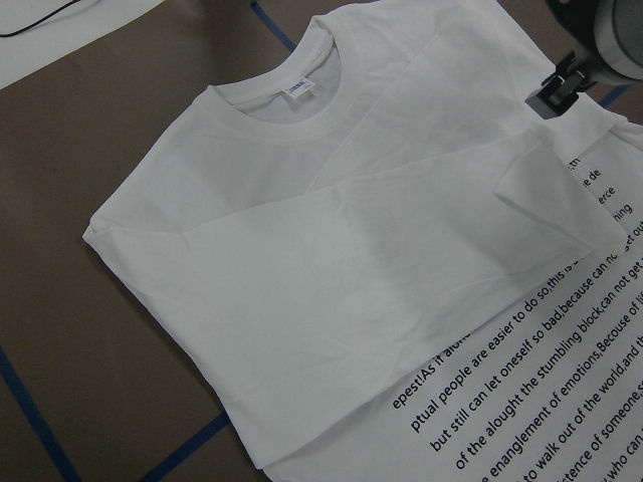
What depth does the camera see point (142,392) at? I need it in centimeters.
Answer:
The photo places point (142,392) at a depth of 37.9 cm.
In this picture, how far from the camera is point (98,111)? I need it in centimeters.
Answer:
Point (98,111) appears at a camera distance of 47.2 cm.
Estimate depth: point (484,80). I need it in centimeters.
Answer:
Measured from the camera, point (484,80) is 51.9 cm away.
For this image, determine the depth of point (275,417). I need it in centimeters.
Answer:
In camera coordinates, point (275,417) has a depth of 37.6 cm.
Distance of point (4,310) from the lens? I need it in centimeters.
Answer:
As far as I can tell, point (4,310) is 39.5 cm from the camera.
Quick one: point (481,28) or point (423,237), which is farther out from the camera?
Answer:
Seen from the camera, of point (423,237) and point (481,28) the further one is point (481,28).
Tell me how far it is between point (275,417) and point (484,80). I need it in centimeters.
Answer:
Measured point to point, point (275,417) and point (484,80) are 41.3 cm apart.
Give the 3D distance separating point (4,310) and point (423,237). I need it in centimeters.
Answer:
Taking depth into account, point (4,310) and point (423,237) are 37.4 cm apart.
